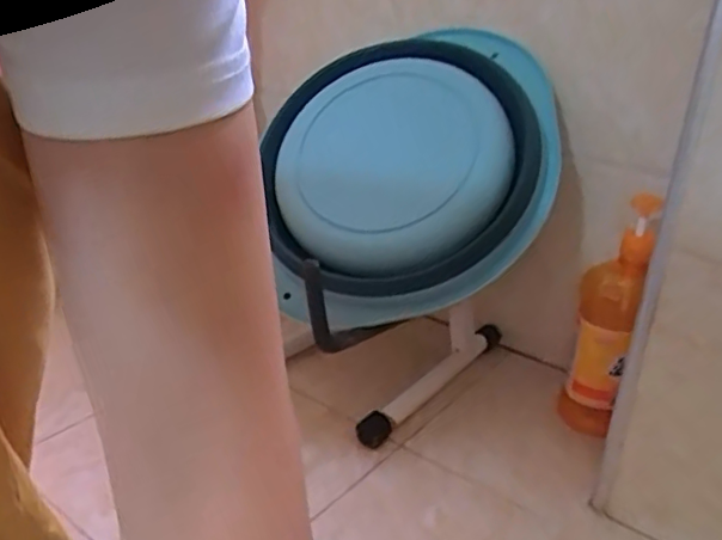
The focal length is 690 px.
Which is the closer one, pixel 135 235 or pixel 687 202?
pixel 135 235

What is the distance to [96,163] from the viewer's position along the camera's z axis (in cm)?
21.3

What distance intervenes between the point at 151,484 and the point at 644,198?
639 mm

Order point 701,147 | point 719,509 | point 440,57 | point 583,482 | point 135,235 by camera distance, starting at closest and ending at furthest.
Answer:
1. point 135,235
2. point 701,147
3. point 719,509
4. point 583,482
5. point 440,57

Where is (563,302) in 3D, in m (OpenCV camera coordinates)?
(0.260, 0.042, 0.883)

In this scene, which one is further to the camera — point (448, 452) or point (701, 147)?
point (448, 452)

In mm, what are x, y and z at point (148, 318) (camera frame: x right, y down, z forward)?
(-69, 16, 223)

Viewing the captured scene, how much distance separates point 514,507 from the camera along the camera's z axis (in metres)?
0.679

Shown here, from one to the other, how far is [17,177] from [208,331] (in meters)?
0.091

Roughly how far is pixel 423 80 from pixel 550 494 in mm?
486

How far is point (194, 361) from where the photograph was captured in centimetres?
22.8

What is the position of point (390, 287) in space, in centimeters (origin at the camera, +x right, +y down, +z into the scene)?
(3.2, 1.9, 75.7)

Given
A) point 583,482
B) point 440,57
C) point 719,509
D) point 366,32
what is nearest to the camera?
point 719,509

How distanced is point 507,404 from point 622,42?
17.54 inches

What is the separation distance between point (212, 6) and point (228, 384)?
12.4 cm

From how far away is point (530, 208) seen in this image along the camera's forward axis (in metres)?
0.710

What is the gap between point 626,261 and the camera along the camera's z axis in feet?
2.438

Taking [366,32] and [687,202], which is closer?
[687,202]

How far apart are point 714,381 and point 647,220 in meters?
0.206

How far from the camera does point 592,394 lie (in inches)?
30.20

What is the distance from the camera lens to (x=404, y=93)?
0.834 meters

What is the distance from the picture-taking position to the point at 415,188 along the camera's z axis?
2.562 ft

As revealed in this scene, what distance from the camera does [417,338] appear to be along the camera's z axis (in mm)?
939
